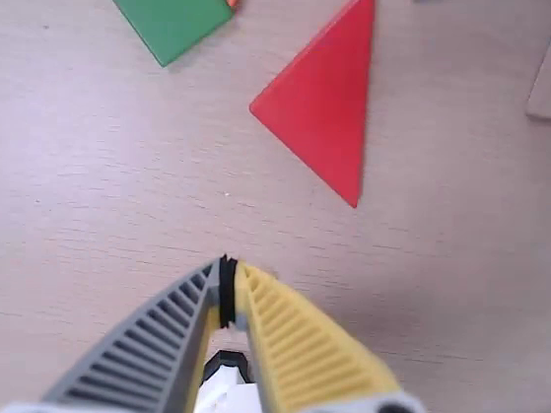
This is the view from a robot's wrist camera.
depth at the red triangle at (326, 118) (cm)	19.2
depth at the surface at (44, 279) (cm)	22.5
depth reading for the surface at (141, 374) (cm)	8.2
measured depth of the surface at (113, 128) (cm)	19.3
